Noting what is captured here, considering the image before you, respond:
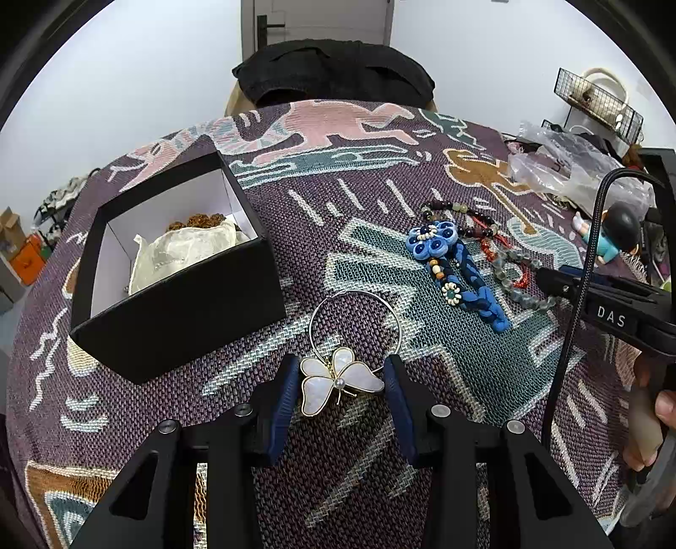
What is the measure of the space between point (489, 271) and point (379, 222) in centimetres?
9.4

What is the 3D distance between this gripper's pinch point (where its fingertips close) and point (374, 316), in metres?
0.03

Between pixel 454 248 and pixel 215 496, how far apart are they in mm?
188

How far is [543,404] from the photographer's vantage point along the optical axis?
113 mm

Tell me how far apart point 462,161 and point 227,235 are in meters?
0.31

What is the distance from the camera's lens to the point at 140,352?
0.316 ft

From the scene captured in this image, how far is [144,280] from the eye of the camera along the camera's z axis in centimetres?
11.7

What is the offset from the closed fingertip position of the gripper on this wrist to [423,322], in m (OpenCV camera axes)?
(0.049, -0.018, 0.016)

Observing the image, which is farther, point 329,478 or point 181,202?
point 181,202

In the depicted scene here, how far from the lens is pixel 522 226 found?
0.22 meters

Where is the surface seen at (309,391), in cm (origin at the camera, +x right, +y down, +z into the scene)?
(-1.4, 4.5, 11.4)

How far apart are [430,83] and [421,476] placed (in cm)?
79.1

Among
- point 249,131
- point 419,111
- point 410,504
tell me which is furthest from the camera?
point 419,111

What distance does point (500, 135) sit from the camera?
39.4cm

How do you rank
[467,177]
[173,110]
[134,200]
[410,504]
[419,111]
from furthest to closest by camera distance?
[173,110] > [419,111] > [467,177] > [134,200] > [410,504]

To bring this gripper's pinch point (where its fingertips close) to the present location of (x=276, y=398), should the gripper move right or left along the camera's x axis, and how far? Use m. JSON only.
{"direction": "left", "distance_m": 0.022}

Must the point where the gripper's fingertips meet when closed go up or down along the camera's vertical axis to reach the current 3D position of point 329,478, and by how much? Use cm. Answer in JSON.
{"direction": "down", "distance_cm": 4.8}

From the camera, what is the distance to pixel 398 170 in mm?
254

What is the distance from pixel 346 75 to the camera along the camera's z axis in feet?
1.44

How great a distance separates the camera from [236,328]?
0.415ft

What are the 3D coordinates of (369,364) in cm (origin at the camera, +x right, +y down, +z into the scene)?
(1.5, 3.6, 13.0)

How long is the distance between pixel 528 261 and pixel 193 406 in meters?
0.26

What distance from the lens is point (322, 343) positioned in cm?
13.6

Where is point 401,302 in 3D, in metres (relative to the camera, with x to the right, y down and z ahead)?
(0.037, 0.005, 0.153)

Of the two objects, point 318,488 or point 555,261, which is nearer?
point 318,488

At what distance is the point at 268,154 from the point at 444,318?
263 millimetres

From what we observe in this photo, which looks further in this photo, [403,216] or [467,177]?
[467,177]
